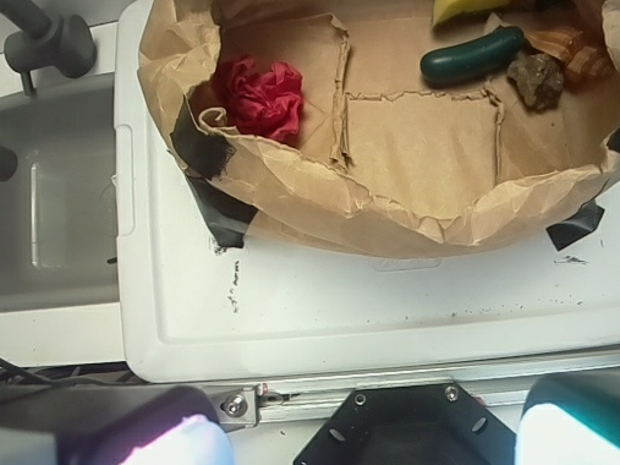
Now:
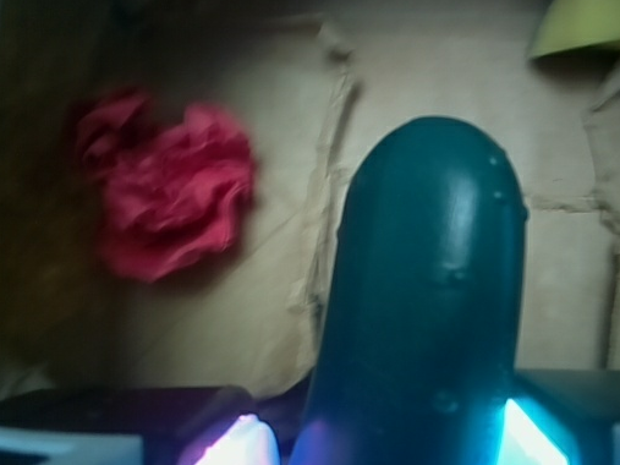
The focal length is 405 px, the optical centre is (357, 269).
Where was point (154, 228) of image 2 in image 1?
[267, 116]
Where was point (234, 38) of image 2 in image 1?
[281, 30]
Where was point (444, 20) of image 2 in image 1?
[394, 9]
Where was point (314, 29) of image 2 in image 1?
[328, 19]
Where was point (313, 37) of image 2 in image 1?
[327, 24]
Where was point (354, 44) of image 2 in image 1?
[347, 27]
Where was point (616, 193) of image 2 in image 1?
[496, 87]
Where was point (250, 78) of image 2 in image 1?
[293, 50]
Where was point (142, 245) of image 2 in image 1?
[257, 130]
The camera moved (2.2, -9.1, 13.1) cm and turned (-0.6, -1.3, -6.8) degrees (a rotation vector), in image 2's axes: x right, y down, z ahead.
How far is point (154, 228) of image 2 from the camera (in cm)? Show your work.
Match in image 1: (267, 116)
Lens distortion: small
Without the rotation = (267, 116) rotated by (0.6, 1.3, 6.8) degrees = (295, 103)
Disparity in x = 295 - 154 = 141 px
Pixels from centre = 295 - 357 = -62 px
Depth = (focal length · move right - pixels from centre · move ahead) / disparity = (405 · 2.2 - (-62) · 13.1) / 141 = (891 - (-812.2)) / 141 = 1703.2 / 141 = 12.1 cm
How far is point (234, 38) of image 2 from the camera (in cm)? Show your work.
Match in image 1: (281, 30)
Lens distortion: too large to triangulate
Estimated depth ≈ 15.7 cm
